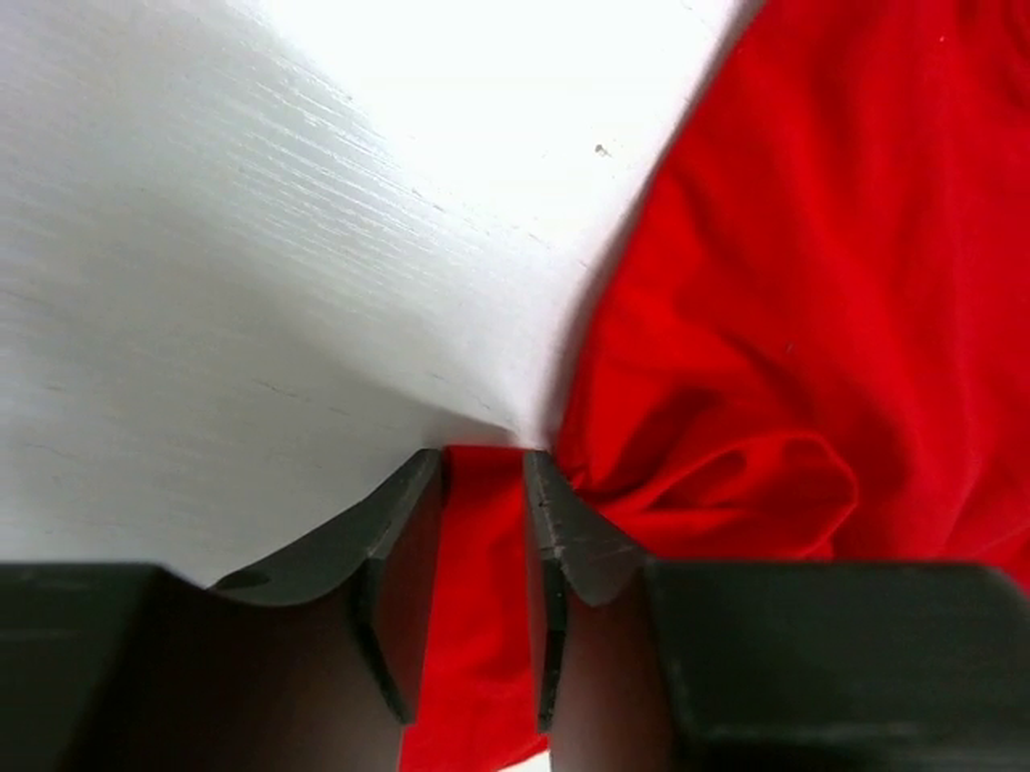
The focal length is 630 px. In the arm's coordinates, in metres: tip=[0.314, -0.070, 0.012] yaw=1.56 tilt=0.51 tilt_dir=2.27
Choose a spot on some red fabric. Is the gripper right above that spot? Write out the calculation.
Red fabric: at (802, 385)
Where the gripper would land: (477, 458)
Error right in the picture: about 0.080 m
Error up in the picture: about 0.012 m
Picture right, in the arm's axes = (cos(yaw), sin(yaw)) = (cos(1.56), sin(1.56)) = (0.011, 1.000)
Picture up, in the arm's axes = (-sin(yaw), cos(yaw)) = (-1.000, 0.011)
Move = error right * picture right + error up * picture up = 0.080 * (0.011, 1.000) + 0.012 * (-1.000, 0.011) = (-0.011, 0.080) m
New position = tip + move = (0.314, -0.070) + (-0.011, 0.080) = (0.303, 0.010) m
Distance to move = sqrt((-0.011)^2 + 0.080^2) = 0.081 m
Lined up (within 0.02 m)? 0.081 >= 0.02, so no
